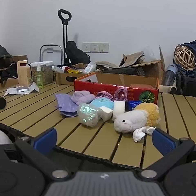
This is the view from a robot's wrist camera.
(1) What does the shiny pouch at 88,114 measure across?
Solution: 0.052 meters
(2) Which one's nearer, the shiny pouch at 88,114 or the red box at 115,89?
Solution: the shiny pouch
